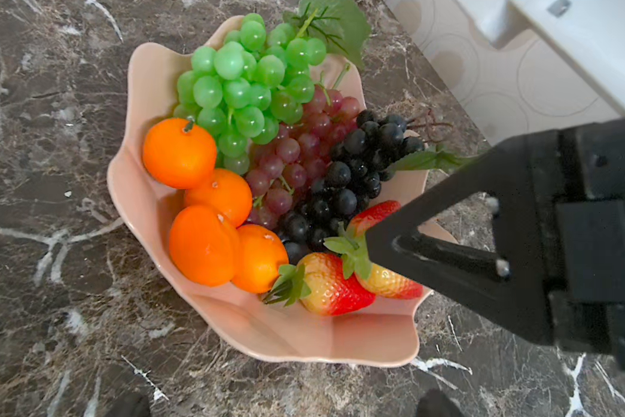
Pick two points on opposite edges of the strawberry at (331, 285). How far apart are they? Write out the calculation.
Real size ≈ 6.3 cm
Edges: (280, 274), (374, 295)
Size in the image = √((374 − 280)² + (295 − 274)²) = 96 px
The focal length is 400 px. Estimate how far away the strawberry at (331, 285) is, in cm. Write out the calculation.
Depth = focal length × real size ÷ size in the image = 400 × 6.3 ÷ 96 = 26.2 cm
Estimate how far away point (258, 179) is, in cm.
28.5
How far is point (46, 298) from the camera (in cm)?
22.2
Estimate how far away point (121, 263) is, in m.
0.250
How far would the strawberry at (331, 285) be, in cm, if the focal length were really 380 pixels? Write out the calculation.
Depth = focal length × real size ÷ size in the image = 380 × 6.3 ÷ 96 = 24.9 cm
